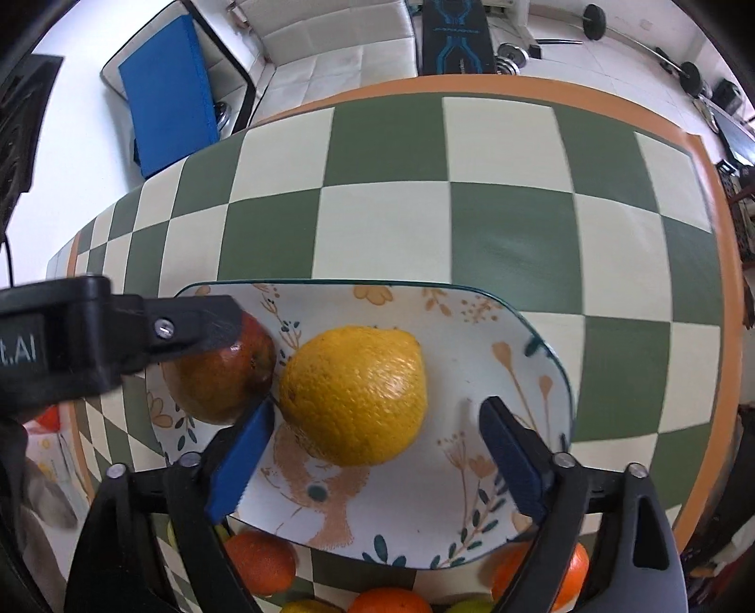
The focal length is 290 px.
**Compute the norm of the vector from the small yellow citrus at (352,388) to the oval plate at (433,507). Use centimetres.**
10.1 centimetres

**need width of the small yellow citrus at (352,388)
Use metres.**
0.057 metres

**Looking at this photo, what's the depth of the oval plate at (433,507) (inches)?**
5.5 inches

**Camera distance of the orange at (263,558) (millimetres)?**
135 millimetres

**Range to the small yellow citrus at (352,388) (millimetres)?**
98 millimetres

